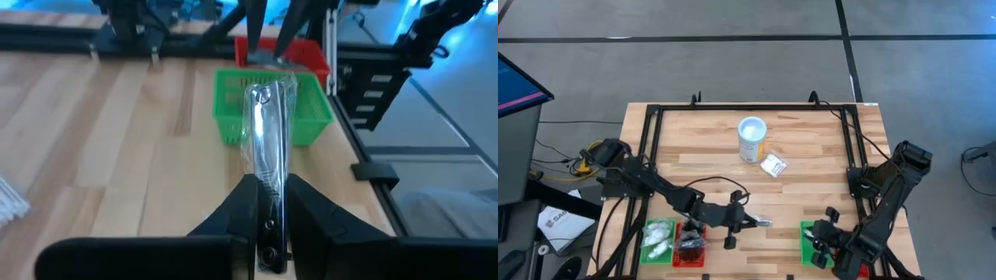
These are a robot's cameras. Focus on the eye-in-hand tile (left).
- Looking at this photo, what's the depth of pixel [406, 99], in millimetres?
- 2045 mm
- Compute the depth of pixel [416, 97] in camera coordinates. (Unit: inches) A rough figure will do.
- 82 in
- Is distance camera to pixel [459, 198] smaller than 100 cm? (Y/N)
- Y
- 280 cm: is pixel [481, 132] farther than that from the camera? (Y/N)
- N
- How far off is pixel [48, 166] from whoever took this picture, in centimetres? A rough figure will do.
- 29 cm
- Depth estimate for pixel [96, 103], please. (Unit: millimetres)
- 378 mm
